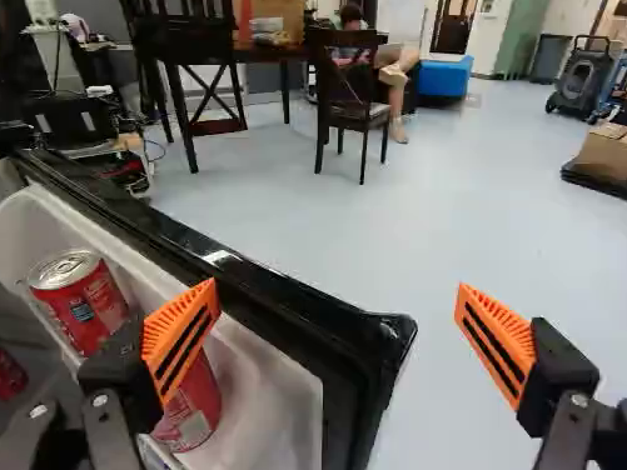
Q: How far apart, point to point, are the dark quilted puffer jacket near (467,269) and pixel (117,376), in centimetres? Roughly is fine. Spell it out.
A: dark quilted puffer jacket not found
Q: please estimate depth for the chair near (352,110)
(Unit: centimetres) Roughly is fine. Spell it out.
A: one hundred eighty-eight centimetres
Q: i need the depth for pixel (65,140)
(Unit: centimetres) Roughly is fine. Spell it out.
A: one hundred forty-six centimetres
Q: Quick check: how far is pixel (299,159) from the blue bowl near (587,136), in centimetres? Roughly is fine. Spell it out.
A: blue bowl not found
